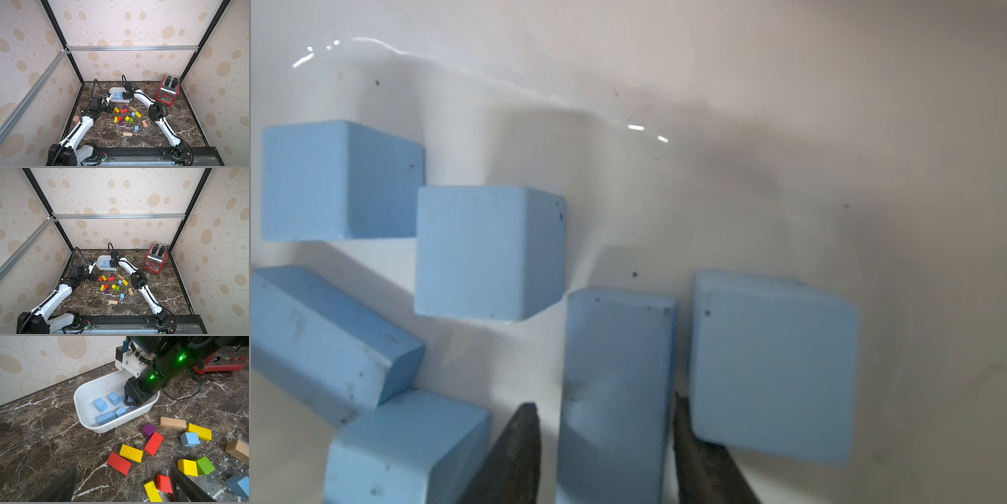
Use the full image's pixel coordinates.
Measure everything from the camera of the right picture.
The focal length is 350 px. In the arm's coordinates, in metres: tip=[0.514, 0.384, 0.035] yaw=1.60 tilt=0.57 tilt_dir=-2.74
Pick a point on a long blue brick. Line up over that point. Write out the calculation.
Long blue brick: pixel (614, 370)
Spot straight below the gripper: (608, 420)
Offset right in the picture ≈ 0.001 m
Offset up in the picture ≈ 0.012 m
Picture right, in the arm's axes = (cos(yaw), sin(yaw)) = (cos(1.60), sin(1.60)) = (-0.029, 1.000)
Picture up, in the arm's axes = (-sin(yaw), cos(yaw)) = (-1.000, -0.029)
Move = offset right · picture right + offset up · picture up = 0.001 · (-0.029, 1.000) + 0.012 · (-1.000, -0.029) = (-0.012, 0.001) m
Target = tip + move = (0.514, 0.384) + (-0.012, 0.001) = (0.502, 0.385) m
Length of the move = √((-0.012)² + 0.001²) = 0.012 m
Lined up before the move (within 0.02 m)? 0.012 < 0.02, so yes
